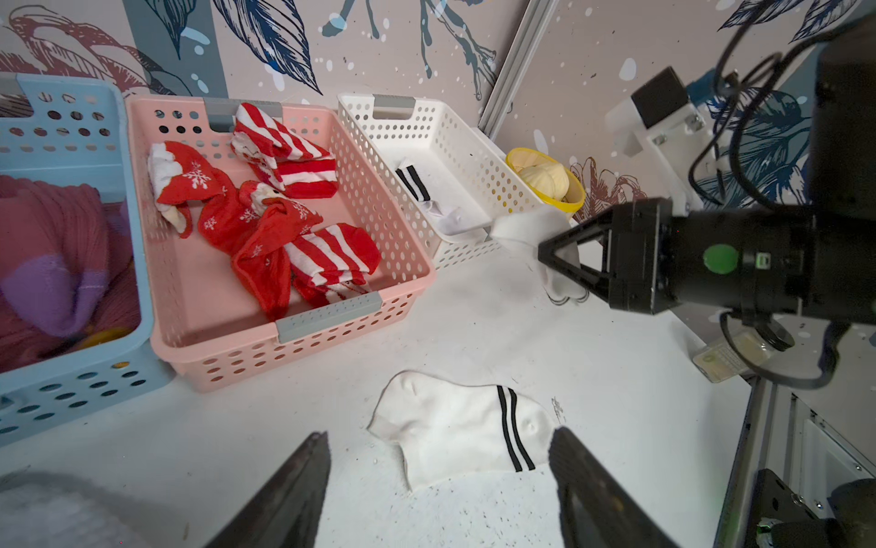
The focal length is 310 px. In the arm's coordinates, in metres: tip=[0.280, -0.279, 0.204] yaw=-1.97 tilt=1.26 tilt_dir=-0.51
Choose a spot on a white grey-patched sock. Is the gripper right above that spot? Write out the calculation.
White grey-patched sock: at (460, 430)
Going straight down, the gripper lands at: (349, 527)
Offset right in the picture ≈ 0.092 m
Offset up in the picture ≈ 0.071 m
Picture right, in the arm's axes = (cos(yaw), sin(yaw)) = (cos(-1.97), sin(-1.97)) = (-0.389, -0.921)
Picture up, in the arm's axes = (-sin(yaw), cos(yaw)) = (0.921, -0.389)
Move = offset right · picture right + offset up · picture up = 0.092 · (-0.389, -0.921) + 0.071 · (0.921, -0.389) = (0.030, -0.112) m
Goal = tip + move = (0.280, -0.279) + (0.030, -0.112) = (0.310, -0.391) m
Length of the move = √(0.030² + (-0.112)²) = 0.116 m
Lined up (within 0.02 m)? 0.116 ≥ 0.02, so no
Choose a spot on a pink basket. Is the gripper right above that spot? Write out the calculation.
Pink basket: at (196, 295)
Going straight down, the gripper lands at: (349, 527)
Offset right in the picture ≈ -0.173 m
Offset up in the picture ≈ 0.153 m
Picture right, in the arm's axes = (cos(yaw), sin(yaw)) = (cos(-1.97), sin(-1.97)) = (-0.389, -0.921)
Picture up, in the arm's axes = (-sin(yaw), cos(yaw)) = (0.921, -0.389)
Move = offset right · picture right + offset up · picture up = -0.173 · (-0.389, -0.921) + 0.153 · (0.921, -0.389) = (0.208, 0.100) m
Goal = tip + move = (0.280, -0.279) + (0.208, 0.100) = (0.488, -0.179) m
Length of the move = √(0.208² + 0.100²) = 0.231 m
Lined up (within 0.02 m)? 0.231 ≥ 0.02, so no
